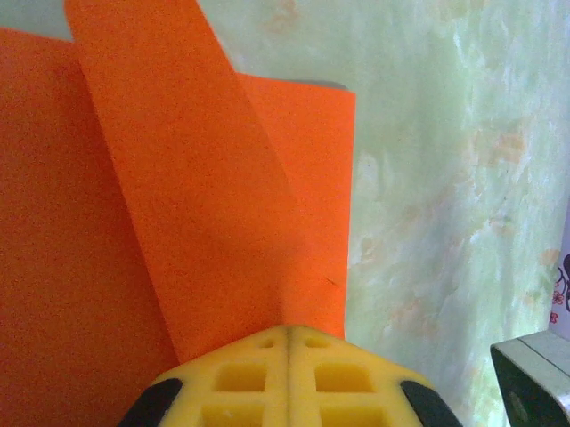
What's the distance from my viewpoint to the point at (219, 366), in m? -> About 0.070 m.
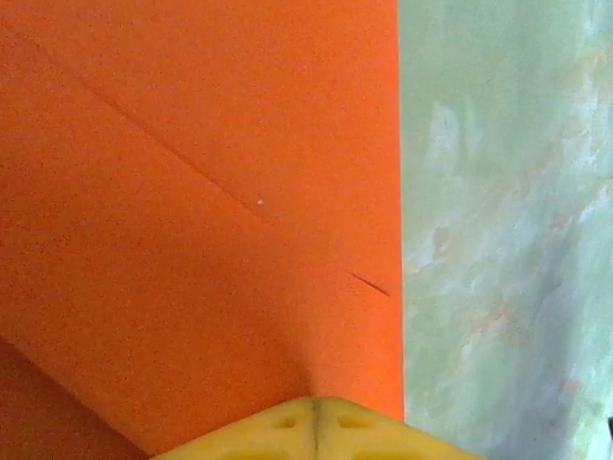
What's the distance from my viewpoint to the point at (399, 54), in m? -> About 0.094 m.
